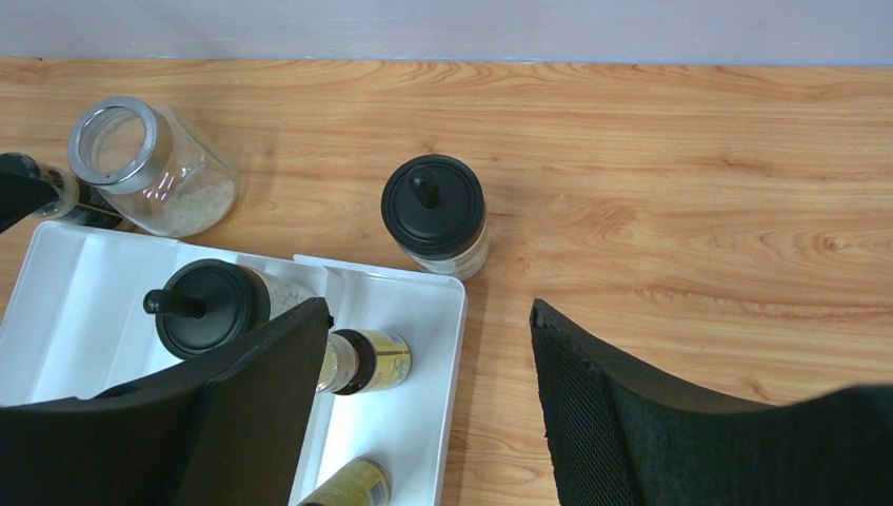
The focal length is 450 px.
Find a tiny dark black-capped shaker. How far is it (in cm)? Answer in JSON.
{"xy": [432, 197], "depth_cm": 25.1}
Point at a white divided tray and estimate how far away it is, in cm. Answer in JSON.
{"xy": [79, 337], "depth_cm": 39.4}
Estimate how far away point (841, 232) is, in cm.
33.9
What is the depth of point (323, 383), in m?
0.209
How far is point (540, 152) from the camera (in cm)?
38.4
